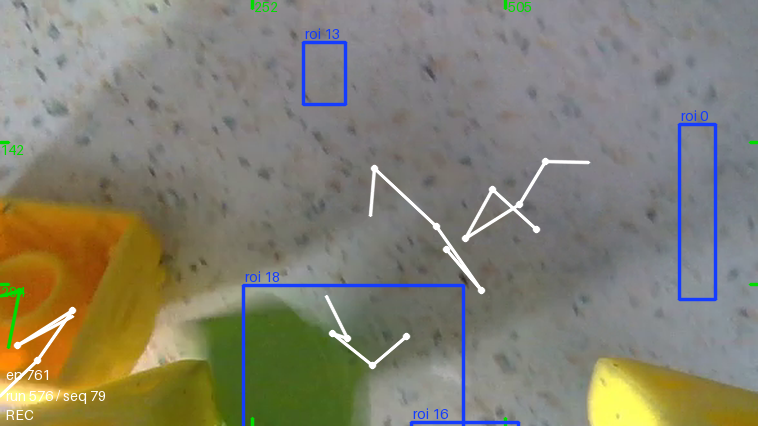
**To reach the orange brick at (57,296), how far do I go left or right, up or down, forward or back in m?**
0.057 metres to the left, 0.021 metres up, 0.002 metres back

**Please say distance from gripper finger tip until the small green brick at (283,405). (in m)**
around 0.022 metres

